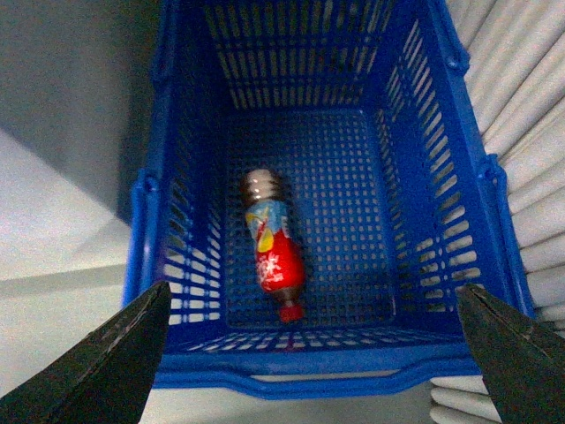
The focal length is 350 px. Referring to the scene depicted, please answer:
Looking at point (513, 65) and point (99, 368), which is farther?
point (513, 65)

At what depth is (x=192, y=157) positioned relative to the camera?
0.440m

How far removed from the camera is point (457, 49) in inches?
14.15

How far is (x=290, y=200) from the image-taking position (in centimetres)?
58.6

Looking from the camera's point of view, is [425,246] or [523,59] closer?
[523,59]

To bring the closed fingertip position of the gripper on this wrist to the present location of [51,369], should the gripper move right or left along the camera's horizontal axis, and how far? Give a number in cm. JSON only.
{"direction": "left", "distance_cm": 5.2}

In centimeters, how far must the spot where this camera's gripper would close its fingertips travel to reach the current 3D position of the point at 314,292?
44.4

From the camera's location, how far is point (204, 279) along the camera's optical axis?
492mm

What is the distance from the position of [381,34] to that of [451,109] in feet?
0.746

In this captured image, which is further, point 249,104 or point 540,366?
point 249,104

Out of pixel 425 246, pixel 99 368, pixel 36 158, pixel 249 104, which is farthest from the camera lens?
pixel 249 104

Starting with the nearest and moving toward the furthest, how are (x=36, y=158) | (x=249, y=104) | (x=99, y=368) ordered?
(x=99, y=368)
(x=36, y=158)
(x=249, y=104)

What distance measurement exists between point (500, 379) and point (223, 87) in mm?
586

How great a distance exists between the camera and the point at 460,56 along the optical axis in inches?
14.03

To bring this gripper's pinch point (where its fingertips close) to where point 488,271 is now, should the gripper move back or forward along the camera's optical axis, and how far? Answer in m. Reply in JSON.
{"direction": "forward", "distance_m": 0.201}

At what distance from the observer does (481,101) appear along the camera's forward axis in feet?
1.203

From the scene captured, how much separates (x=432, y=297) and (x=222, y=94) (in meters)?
0.452

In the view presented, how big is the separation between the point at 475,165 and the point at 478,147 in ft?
0.066

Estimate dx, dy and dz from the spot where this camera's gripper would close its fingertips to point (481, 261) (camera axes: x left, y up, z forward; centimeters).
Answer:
(-17.0, -1.7, 21.1)

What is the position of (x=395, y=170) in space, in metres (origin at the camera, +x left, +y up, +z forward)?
(-0.172, 0.071, 0.538)

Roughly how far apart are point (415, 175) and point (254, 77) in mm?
307

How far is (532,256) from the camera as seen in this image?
12.48 inches

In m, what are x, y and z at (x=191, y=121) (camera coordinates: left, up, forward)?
(0.116, 0.120, 0.443)

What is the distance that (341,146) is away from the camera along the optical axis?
0.627 metres

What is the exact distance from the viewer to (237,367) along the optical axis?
0.270 meters

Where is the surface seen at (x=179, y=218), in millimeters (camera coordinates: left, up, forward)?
(111, -3, 380)

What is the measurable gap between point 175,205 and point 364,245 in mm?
317
